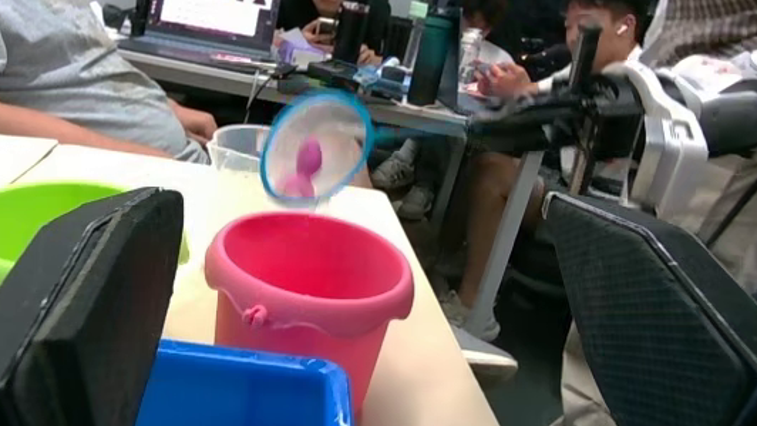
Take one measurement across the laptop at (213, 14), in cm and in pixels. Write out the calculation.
Actual size ≈ 33.2 cm
Endpoints: (151, 4), (274, 25)
Size in the image = √((274 - 151)² + (25 - 4)²) = 125 px
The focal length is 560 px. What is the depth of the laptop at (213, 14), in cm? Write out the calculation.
Depth = focal length · actual size / size in the image = 560 · 33.2 / 125 = 148.7 cm
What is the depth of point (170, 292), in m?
0.09
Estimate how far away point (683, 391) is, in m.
0.06
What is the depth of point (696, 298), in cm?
6.4
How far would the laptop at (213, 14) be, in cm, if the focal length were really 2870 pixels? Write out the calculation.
Depth = focal length · actual size / size in the image = 2870 · 33.2 / 125 = 762.3 cm
